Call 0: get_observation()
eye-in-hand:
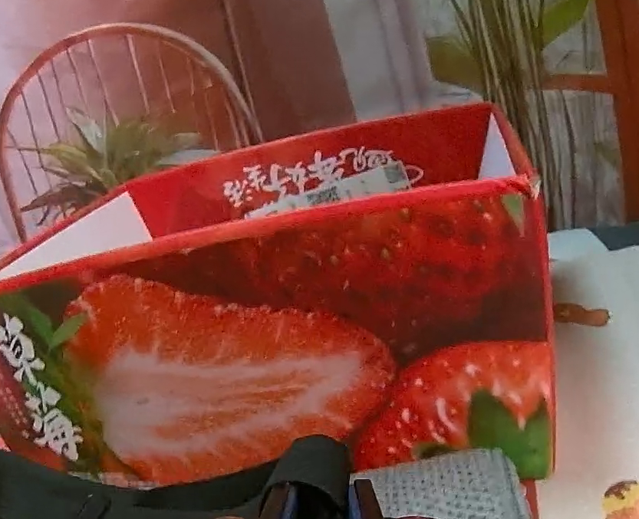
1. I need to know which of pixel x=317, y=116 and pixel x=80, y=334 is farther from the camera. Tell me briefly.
That would be pixel x=317, y=116.
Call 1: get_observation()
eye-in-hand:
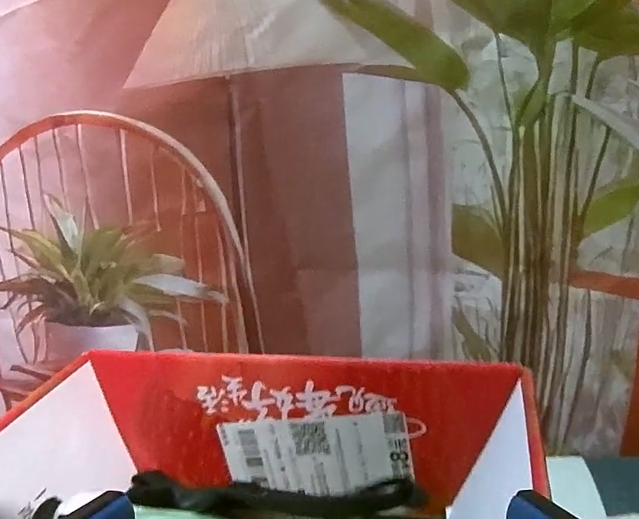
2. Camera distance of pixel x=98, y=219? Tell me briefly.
It's roughly 619 millimetres from the lens.
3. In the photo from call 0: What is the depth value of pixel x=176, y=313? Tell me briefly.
About 228 millimetres.
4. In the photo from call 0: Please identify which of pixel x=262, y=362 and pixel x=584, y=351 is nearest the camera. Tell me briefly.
Pixel x=262, y=362, I think.
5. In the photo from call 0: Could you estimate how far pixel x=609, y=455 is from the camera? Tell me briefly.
About 221 millimetres from the camera.
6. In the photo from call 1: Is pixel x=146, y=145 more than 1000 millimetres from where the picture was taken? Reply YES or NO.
NO.
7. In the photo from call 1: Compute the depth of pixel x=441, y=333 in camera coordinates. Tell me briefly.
Its depth is about 566 millimetres.
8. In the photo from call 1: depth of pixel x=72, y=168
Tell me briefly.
Around 610 millimetres.
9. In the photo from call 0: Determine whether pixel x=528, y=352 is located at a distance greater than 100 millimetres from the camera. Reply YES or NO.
YES.
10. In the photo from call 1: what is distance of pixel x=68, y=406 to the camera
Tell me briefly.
365 millimetres from the camera.
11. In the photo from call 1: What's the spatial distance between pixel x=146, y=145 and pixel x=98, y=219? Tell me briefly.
It's about 107 millimetres.
